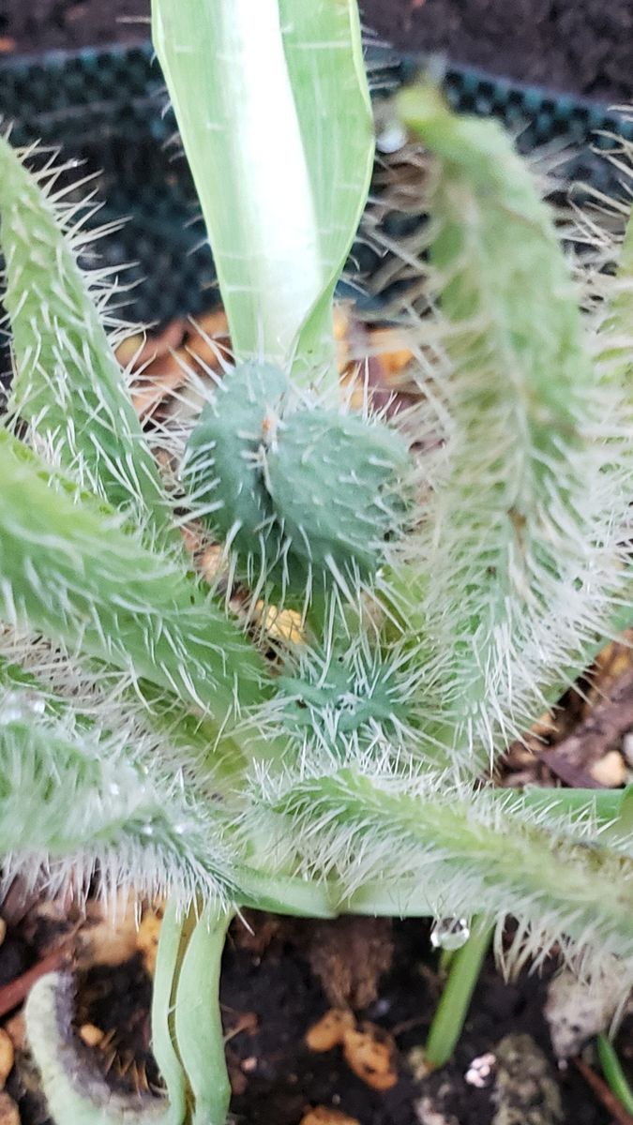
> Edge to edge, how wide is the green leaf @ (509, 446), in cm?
I'd estimate 1.7 cm.
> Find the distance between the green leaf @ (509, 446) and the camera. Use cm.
Maybe 14.1 cm.
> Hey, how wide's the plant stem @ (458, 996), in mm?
I'd put it at 4 mm.
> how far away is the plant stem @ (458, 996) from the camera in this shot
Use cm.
Approximately 21.4 cm.
